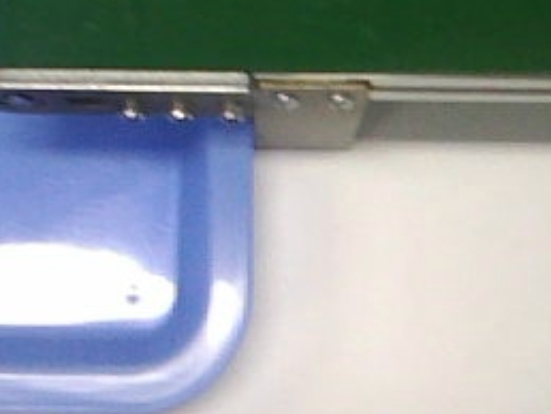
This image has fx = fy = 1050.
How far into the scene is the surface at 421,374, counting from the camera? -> Somewhere near 34.8 cm.
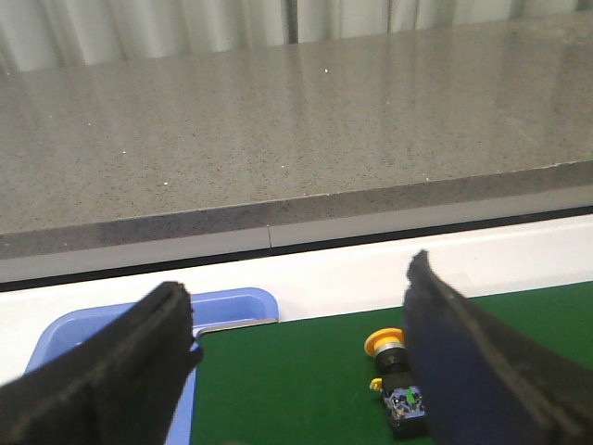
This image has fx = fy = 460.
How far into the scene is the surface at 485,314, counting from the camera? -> Somewhere near 9.0 cm.
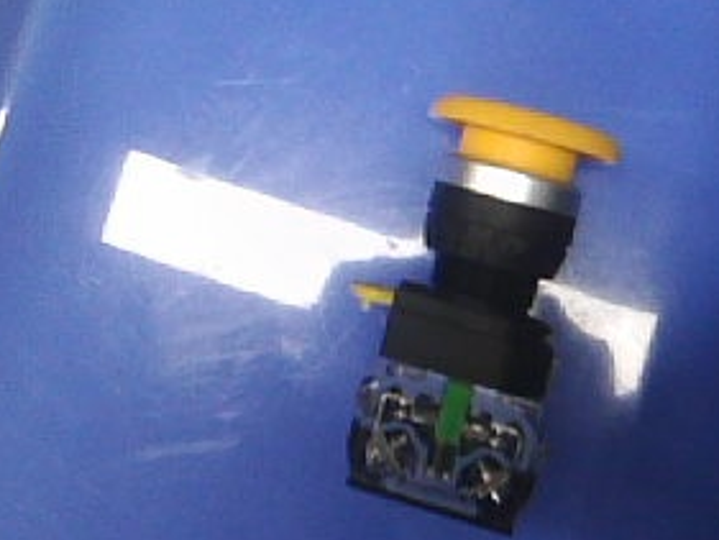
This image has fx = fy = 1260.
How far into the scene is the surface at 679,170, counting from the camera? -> Somewhere near 26.5 cm.
